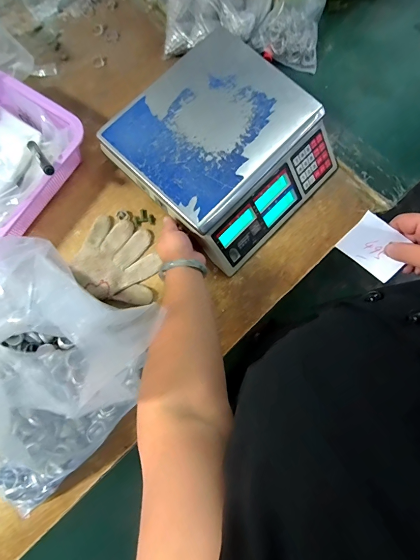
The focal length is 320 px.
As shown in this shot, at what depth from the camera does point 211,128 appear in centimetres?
48.7

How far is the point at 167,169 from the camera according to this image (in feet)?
1.558

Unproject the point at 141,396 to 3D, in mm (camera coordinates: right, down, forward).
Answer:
(-65, 110, 303)

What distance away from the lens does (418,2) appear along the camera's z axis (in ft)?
2.036

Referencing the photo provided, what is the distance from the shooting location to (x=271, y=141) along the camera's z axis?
482 mm

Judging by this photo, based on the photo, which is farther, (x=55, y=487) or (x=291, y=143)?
(x=291, y=143)

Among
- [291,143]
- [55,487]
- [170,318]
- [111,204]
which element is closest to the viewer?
[170,318]

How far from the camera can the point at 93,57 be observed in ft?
2.038

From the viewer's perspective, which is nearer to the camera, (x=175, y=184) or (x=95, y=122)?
(x=175, y=184)

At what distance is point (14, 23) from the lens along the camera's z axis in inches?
25.22

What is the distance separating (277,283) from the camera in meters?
0.540

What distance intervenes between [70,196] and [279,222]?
37.5 centimetres

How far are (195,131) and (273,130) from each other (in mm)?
117

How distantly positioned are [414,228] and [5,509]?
0.651 metres

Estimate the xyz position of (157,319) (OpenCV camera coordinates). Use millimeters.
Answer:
(-58, 43, 358)

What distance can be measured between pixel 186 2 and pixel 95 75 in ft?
0.690

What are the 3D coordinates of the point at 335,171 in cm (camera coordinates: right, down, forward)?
(22.2, -19.3, 57.1)

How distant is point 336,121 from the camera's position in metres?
0.584

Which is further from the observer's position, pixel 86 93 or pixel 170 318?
pixel 86 93

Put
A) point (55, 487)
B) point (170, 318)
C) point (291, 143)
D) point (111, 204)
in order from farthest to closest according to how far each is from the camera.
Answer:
point (111, 204) > point (291, 143) > point (55, 487) > point (170, 318)

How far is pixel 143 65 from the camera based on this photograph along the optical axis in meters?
0.615

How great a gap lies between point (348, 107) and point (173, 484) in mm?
653

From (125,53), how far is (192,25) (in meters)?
0.139
